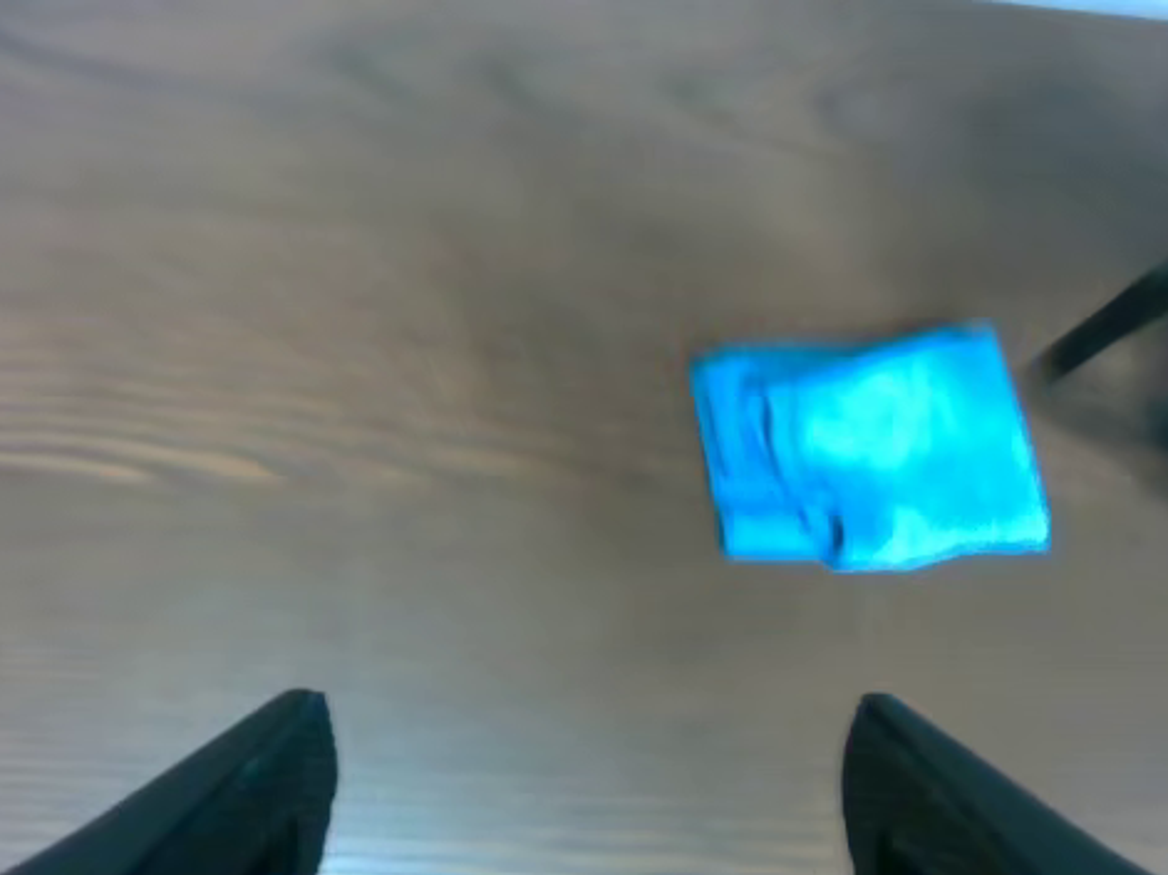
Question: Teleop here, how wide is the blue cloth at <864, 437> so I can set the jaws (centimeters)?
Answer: Probably around 11.0 cm.

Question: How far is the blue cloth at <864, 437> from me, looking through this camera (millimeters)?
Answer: The camera is 394 mm from the blue cloth at <864, 437>.

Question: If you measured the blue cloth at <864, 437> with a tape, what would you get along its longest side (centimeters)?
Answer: 15.9 cm or so.

